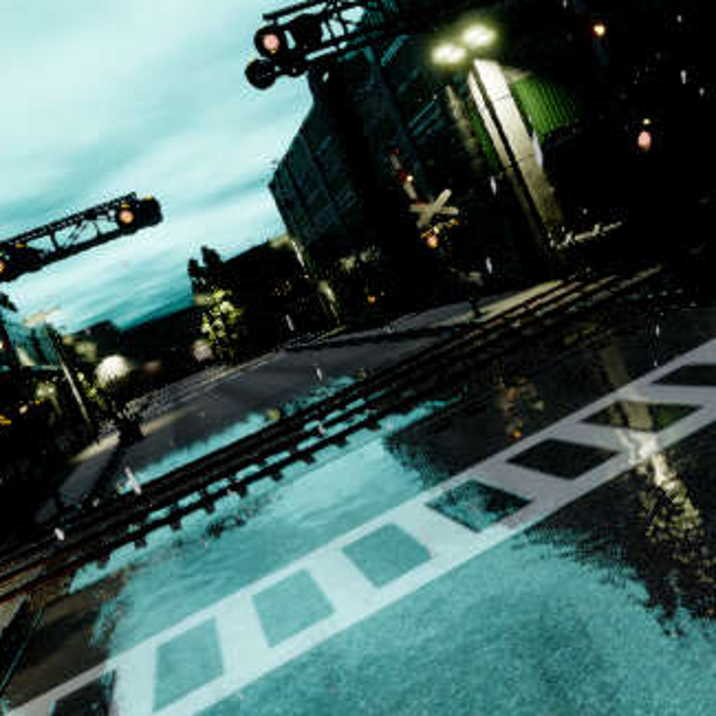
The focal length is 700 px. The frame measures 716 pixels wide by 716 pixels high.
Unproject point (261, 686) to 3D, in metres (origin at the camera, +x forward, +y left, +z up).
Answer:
(7.46, 1.02, -3.35)

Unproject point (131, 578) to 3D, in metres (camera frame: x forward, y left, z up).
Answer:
(13.49, 4.33, -4.13)

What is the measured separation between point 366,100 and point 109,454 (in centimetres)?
2387

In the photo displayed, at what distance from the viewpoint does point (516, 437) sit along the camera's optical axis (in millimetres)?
11910

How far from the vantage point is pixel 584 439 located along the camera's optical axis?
10465 mm

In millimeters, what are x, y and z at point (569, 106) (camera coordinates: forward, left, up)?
(28158, -8460, 10184)

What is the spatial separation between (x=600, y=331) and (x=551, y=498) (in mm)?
9179

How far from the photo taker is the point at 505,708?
5.58m

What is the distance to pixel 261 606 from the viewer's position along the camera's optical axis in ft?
31.1

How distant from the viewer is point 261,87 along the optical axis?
1535 centimetres

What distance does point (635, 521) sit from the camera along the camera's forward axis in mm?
7530

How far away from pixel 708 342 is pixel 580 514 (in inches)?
235

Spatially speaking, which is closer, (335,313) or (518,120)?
(518,120)

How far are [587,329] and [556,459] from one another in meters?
8.03

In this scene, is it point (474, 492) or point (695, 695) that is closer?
point (695, 695)

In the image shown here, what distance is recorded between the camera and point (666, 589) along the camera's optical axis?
20.3ft

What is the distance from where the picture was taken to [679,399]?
1041cm

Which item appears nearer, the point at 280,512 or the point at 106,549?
the point at 280,512

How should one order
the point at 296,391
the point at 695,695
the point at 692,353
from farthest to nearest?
the point at 296,391 → the point at 692,353 → the point at 695,695

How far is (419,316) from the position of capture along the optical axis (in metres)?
39.9

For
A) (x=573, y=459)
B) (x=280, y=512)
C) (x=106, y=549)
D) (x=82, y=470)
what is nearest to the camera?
(x=573, y=459)

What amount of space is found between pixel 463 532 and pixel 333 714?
3.21m

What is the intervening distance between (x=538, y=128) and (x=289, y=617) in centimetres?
2399
